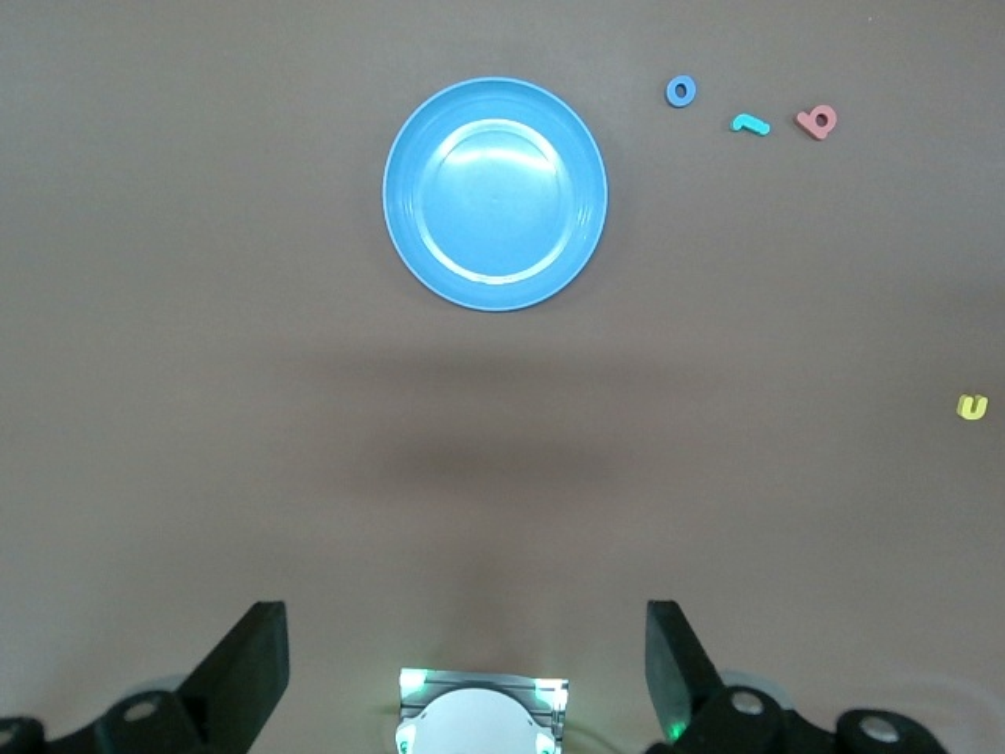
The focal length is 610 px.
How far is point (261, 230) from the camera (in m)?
0.567
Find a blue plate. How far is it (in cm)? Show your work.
Pixel: (493, 176)
Edges: (495, 79), (495, 310)
Span in pixels = 310 - 79 = 231 px
Real span ≈ 19.7 cm
Depth = focal length × real span / span in pixels = 610 × 19.7 / 231 = 52.0 cm
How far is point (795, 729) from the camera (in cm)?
10.1
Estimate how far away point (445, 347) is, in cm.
59.7
